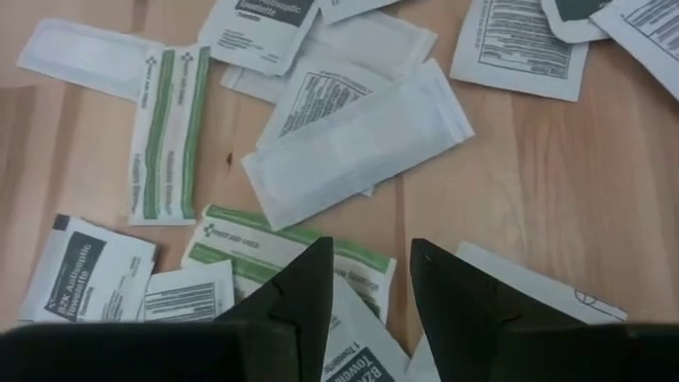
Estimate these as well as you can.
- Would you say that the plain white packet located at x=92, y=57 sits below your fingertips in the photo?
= no
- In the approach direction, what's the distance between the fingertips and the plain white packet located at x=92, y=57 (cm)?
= 9.1
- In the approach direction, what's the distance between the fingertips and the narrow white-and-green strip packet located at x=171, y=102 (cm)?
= 6.8
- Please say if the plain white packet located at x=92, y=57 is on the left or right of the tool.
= left
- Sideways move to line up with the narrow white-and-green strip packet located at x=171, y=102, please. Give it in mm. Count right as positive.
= -92
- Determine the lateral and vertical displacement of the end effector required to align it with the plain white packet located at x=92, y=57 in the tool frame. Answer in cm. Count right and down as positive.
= [-14.0, -5.7]
